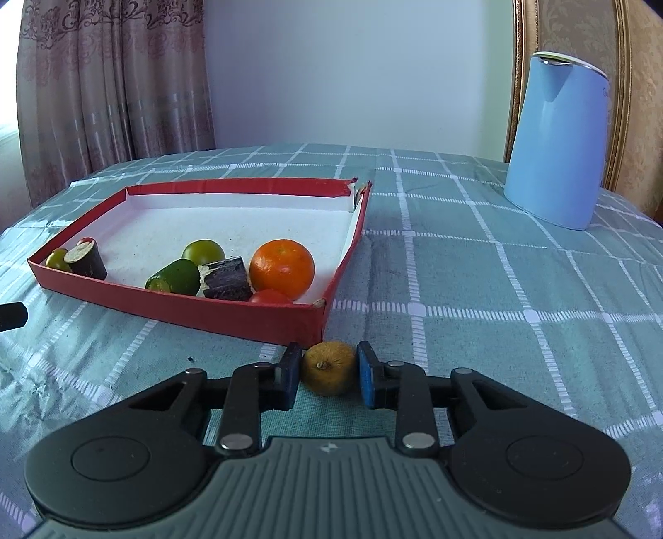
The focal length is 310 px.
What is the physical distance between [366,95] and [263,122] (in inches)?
17.68

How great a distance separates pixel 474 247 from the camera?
0.879 ft

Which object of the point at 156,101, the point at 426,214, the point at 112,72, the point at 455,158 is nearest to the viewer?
the point at 426,214

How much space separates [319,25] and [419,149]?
59.1 centimetres

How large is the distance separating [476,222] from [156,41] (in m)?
1.33

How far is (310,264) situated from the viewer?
0.20m

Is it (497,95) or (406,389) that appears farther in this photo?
(497,95)

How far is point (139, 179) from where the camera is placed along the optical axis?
1.575ft

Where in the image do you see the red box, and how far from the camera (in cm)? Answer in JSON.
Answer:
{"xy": [216, 315], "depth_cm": 16.9}

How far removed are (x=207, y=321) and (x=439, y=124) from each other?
100.3cm

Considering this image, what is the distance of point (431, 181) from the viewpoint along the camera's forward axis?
0.42 m

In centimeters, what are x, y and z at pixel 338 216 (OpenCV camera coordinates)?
(0.9, -6.1, 30.9)

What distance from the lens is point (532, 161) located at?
0.33 meters

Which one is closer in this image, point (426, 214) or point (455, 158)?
point (426, 214)

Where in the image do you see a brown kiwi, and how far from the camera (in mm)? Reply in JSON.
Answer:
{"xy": [328, 368], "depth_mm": 122}

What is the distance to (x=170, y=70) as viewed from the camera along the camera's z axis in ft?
3.10

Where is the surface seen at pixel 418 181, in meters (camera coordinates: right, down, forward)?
(0.127, -0.135, 0.412)

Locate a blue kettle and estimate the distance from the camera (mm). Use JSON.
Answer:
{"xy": [555, 145], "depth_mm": 287}

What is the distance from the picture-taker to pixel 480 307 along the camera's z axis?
0.20 meters

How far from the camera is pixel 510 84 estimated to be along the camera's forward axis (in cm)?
71.3
